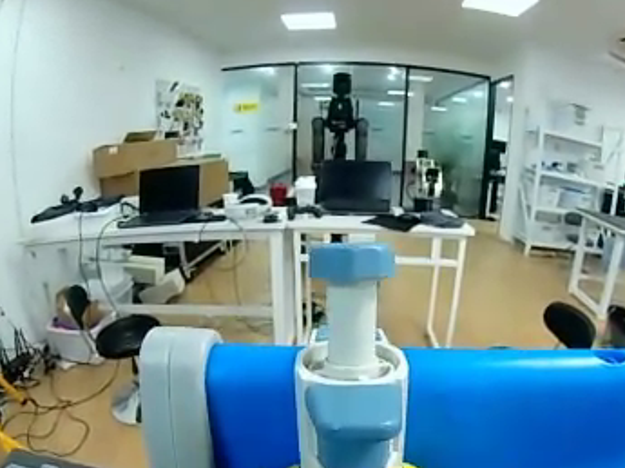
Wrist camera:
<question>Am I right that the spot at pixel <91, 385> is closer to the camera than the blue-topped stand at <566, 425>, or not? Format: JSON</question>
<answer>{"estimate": false}</answer>
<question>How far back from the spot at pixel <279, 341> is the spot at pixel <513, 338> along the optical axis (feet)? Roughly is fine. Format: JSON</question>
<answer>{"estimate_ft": 1}</answer>
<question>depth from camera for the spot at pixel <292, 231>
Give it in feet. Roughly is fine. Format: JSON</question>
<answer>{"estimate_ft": 5}</answer>
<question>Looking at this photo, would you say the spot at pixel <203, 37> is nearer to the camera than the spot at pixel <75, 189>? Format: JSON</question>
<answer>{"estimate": false}</answer>
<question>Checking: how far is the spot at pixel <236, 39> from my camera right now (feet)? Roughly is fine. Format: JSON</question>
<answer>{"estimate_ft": 16}</answer>
